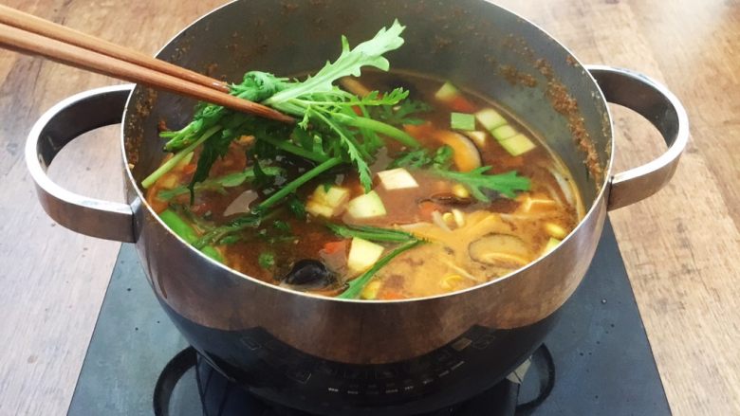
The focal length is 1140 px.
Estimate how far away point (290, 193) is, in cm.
54.5
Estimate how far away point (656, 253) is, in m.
0.582
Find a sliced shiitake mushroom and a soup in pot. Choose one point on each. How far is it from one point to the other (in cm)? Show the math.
Sliced shiitake mushroom: pixel (500, 250), depth ≈ 53.4 cm
Soup in pot: pixel (366, 186), depth ≈ 51.7 cm
Difference in the image plane ≈ 7.0 cm
Depth difference = 53.4 - 51.7 = 1.7 cm
Total distance = sqrt(difference in the image plane^2 + depth difference^2) = sqrt(7.0^2 + 1.7^2) = 7.2 cm
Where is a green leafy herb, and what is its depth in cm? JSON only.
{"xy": [313, 110], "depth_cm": 51.4}
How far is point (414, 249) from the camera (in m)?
0.527
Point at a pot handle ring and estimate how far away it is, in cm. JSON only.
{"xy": [56, 139], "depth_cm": 47.5}
